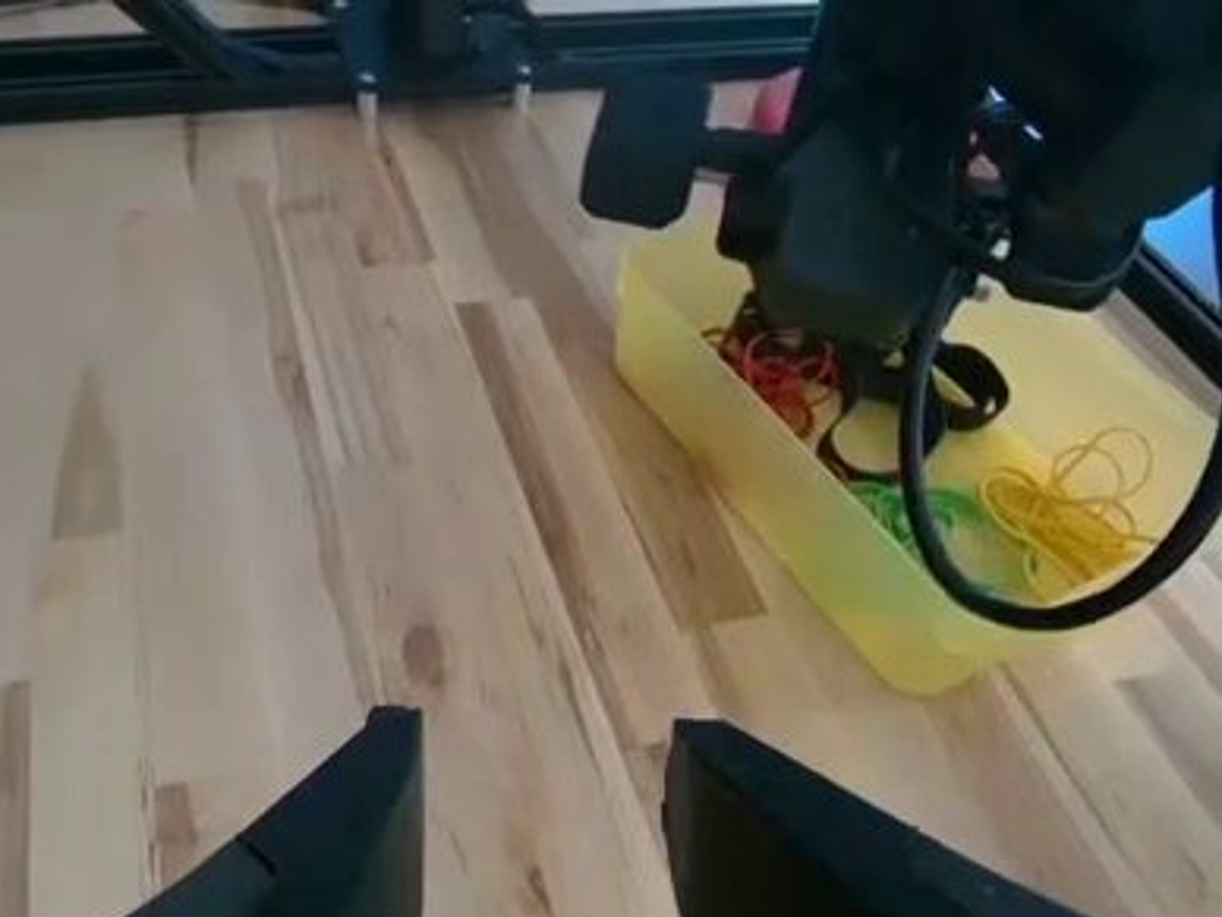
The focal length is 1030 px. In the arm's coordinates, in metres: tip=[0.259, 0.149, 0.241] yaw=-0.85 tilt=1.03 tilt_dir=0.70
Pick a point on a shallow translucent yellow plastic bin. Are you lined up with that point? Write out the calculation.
Shallow translucent yellow plastic bin: pixel (810, 474)
Going straight down, the gripper lands: below the image
Error right in the image ≈ 0.136 m
Error up in the image ≈ 0.236 m
Image right, in the arm's axes = (cos(yaw), sin(yaw)) = (cos(-0.85), sin(-0.85)) = (0.660, -0.751)
Image up, in the arm's axes = (-sin(yaw), cos(yaw)) = (0.751, 0.660)
Move = error right × image right + error up × image up = 0.136 × (0.660, -0.751) + 0.236 × (0.751, 0.660) = (0.267, 0.054) m
Goal = tip + move = (0.259, 0.149) + (0.267, 0.054) = (0.526, 0.203) m
Length of the move = √(0.267² + 0.054²) = 0.272 m
Lined up (within 0.02 m)? 0.272 ≥ 0.02, so no
